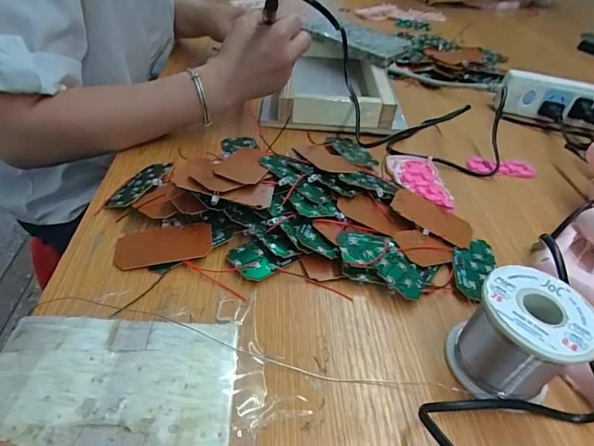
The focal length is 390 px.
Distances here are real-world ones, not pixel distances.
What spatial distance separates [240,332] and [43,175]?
449 millimetres

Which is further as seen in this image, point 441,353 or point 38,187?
point 38,187

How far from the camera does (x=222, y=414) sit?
0.714 ft

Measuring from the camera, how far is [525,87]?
0.56m

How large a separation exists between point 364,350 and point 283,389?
62 millimetres

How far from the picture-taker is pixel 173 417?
8.38 inches

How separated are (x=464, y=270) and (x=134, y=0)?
0.48m

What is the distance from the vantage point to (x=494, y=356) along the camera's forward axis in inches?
9.61

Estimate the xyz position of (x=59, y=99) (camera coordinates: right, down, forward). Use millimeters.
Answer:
(-226, -118, 364)

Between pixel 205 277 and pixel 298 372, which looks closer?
pixel 298 372

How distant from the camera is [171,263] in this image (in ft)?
0.97

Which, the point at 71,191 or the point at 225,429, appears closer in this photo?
the point at 225,429

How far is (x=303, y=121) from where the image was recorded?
18.80 inches

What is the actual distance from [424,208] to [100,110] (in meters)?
0.33

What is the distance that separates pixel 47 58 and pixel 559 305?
43.6 cm

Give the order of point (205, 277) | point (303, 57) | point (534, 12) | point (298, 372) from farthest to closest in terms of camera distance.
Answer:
point (534, 12), point (303, 57), point (205, 277), point (298, 372)

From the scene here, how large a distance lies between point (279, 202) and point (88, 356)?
0.596 feet

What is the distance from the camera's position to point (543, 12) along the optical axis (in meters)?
1.16

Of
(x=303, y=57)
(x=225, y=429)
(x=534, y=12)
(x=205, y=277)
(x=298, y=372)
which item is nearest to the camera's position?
(x=225, y=429)

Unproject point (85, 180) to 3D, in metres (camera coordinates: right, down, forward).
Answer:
(-0.309, -0.062, 0.558)

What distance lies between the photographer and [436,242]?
0.34 meters

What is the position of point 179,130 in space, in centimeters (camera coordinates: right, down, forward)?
(-13.1, -10.3, 43.1)

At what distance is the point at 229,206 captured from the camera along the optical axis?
0.32 m
